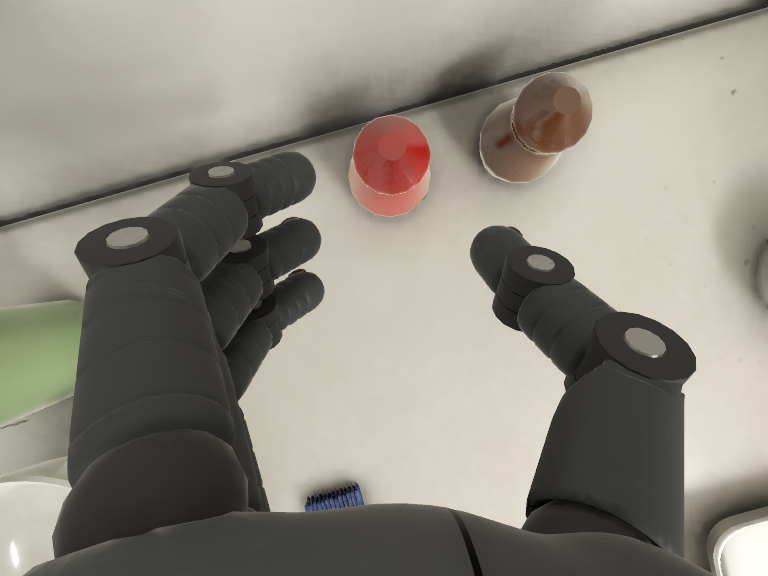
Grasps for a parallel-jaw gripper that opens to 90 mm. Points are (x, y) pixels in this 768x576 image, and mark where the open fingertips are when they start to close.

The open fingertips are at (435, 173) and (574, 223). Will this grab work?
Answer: No

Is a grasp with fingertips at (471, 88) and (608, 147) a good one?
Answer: Yes

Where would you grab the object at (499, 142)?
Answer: [[493, 88], [566, 176]]

